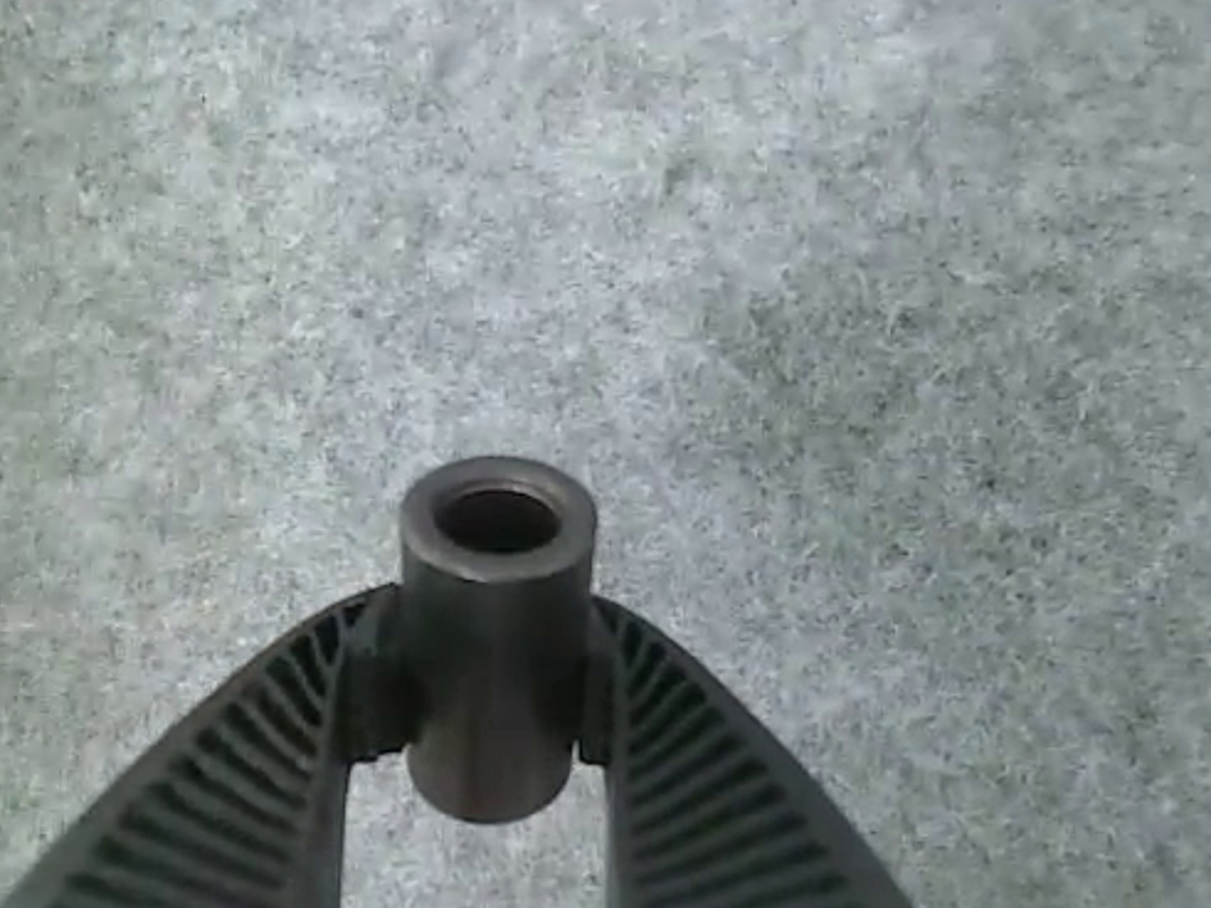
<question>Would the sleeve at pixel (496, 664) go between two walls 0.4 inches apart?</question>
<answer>no</answer>
